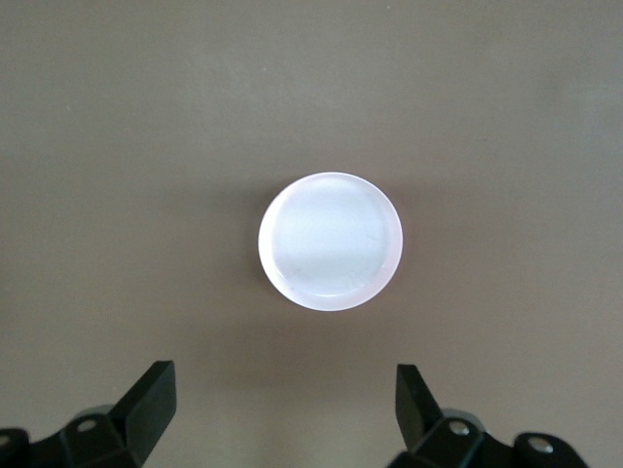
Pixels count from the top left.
Input: Which side would I find the plate near column 329, row 241 on relative to my fingers, left or right?
Output: right
Input: What vertical offset, in the gripper frame, lies between the plate near column 329, row 241 and the gripper's approach axis?
Output: up by 13mm
Input: how far is the plate near column 329, row 241 in front of gripper along the direction its pointing
Output: 341mm
